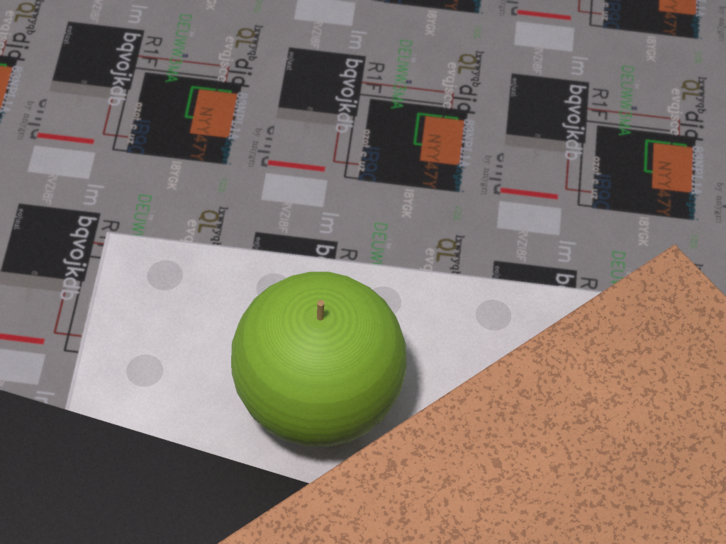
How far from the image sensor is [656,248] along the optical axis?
146.8 cm

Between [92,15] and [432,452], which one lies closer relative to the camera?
[432,452]

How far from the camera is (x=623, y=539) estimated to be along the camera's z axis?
1.910ft

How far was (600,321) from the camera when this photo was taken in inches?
24.66

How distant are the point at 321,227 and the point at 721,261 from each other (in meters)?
0.330

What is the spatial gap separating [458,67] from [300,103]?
0.144 metres

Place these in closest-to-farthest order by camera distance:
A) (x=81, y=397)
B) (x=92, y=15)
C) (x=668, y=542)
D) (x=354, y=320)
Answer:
(x=668, y=542) → (x=354, y=320) → (x=81, y=397) → (x=92, y=15)

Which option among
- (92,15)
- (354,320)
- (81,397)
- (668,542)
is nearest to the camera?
(668,542)

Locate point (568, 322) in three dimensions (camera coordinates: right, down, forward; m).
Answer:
(0.072, 0.018, 0.625)

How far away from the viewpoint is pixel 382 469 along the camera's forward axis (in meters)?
0.592

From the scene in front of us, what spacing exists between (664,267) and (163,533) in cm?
20.7

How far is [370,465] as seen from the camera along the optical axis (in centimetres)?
59.3

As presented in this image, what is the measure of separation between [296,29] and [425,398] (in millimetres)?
924

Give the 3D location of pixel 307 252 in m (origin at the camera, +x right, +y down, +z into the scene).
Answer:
(-0.045, -0.016, 1.453)

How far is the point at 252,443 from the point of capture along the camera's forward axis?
2.239 feet

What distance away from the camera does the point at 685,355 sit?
0.620 m

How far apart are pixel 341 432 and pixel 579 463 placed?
9.7 centimetres

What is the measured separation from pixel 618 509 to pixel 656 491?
15 mm

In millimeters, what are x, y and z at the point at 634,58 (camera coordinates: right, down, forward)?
(239, -189, 1574)

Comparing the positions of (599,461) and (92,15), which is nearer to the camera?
(599,461)

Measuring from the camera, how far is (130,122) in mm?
1516

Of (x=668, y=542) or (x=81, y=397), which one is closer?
(x=668, y=542)

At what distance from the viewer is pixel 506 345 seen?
0.710 meters
